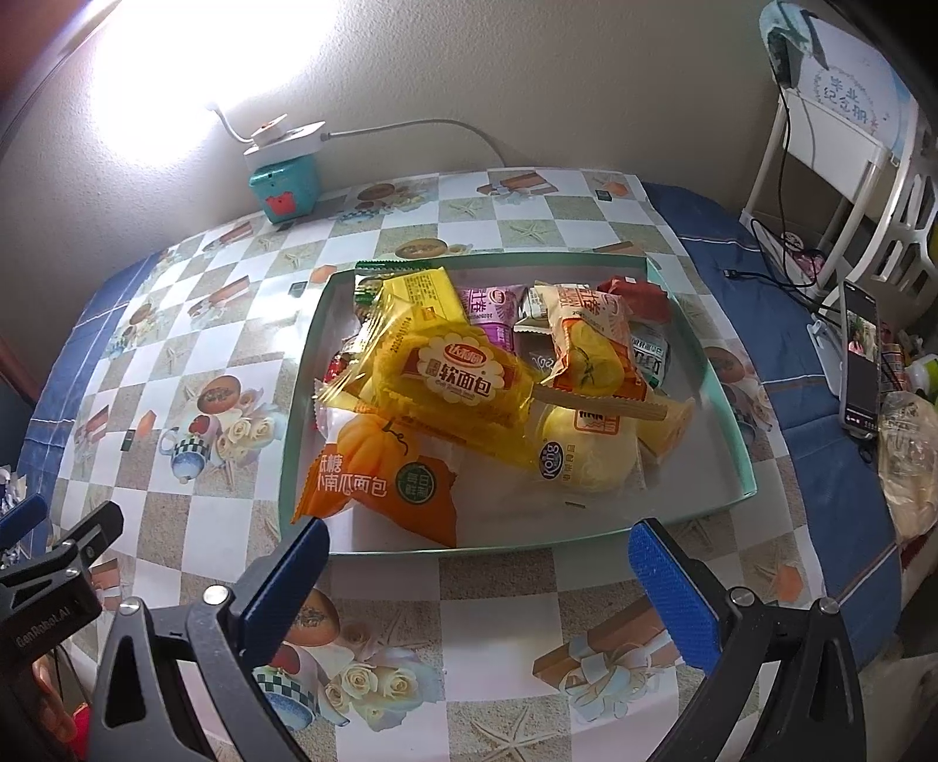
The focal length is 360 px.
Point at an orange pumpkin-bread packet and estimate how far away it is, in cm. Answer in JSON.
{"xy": [376, 481], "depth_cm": 17.1}
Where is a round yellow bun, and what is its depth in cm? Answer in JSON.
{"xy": [587, 455], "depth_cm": 18.5}
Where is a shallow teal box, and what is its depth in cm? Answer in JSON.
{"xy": [730, 431], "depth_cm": 20.4}
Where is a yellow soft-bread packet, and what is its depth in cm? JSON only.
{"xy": [452, 381], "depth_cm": 16.7}
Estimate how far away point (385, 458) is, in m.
0.177
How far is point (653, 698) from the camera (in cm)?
14.1
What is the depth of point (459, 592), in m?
0.187
